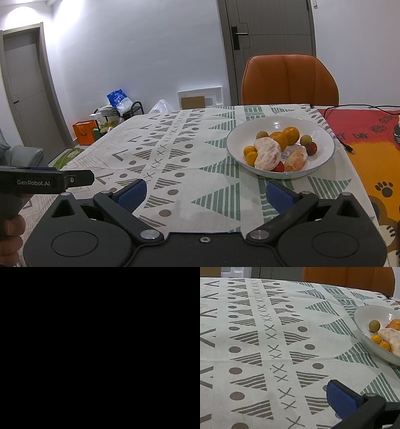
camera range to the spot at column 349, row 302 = 55.4 cm
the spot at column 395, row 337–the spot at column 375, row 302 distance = 25.6 cm
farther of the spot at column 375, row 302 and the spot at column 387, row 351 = The spot at column 375, row 302
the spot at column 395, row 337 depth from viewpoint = 37.7 cm
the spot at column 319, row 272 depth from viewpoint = 80.2 cm
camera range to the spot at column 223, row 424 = 21.9 cm
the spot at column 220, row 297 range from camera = 45.9 cm
